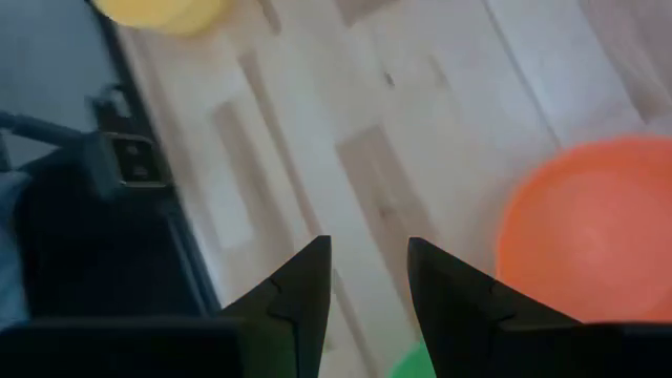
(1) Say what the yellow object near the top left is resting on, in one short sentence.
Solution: It is resting on a light wooden surface.
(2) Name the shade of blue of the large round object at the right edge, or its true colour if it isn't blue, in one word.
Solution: Orange
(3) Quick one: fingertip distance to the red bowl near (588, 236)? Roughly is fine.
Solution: 0.17 metres
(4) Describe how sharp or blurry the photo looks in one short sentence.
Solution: The photo looks soft and blurry.
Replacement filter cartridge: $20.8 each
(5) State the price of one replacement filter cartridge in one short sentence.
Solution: One replacement filter cartridge costs $20.8.
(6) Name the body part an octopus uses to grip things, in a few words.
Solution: Suckers on its arms
